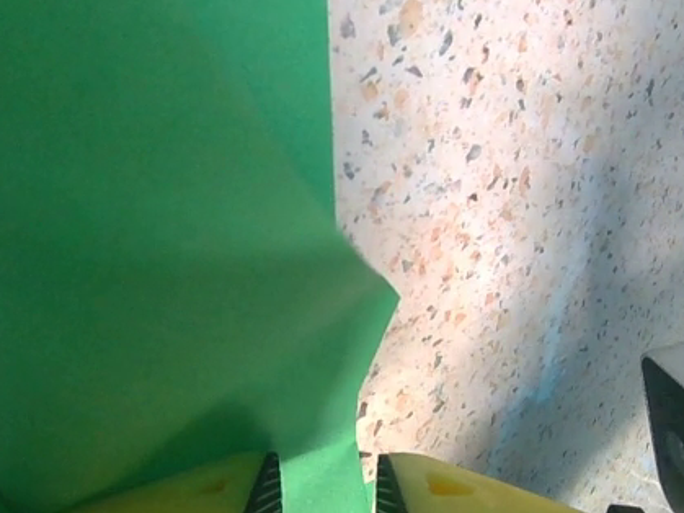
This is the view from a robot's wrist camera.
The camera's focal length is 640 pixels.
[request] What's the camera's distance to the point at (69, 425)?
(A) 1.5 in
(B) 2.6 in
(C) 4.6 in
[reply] (B)
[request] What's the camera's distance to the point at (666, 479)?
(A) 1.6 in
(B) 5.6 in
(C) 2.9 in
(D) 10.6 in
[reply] (B)
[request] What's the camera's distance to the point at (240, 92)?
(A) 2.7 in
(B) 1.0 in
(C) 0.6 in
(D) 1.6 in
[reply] (A)
